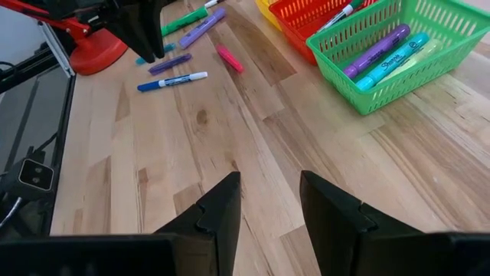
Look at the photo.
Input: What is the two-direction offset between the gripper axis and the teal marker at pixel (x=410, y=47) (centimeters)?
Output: right by 18.2, then up by 5.4
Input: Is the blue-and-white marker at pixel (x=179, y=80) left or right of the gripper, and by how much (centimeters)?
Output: left by 13.1
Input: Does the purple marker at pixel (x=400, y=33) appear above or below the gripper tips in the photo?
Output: above
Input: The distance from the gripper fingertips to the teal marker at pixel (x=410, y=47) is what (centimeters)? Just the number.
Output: 28.8
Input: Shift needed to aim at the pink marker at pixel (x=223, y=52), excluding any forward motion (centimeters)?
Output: left by 5.5, then up by 4.3
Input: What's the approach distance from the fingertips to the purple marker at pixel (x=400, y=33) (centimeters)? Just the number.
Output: 24.2
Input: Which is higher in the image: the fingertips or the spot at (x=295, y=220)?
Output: the fingertips
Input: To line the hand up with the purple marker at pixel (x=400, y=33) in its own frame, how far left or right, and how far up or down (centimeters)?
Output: right by 18.1, then up by 7.0
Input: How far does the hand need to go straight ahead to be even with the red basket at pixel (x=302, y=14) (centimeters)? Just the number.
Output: 33.9
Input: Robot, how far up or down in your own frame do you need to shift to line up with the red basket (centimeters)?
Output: up by 10.0
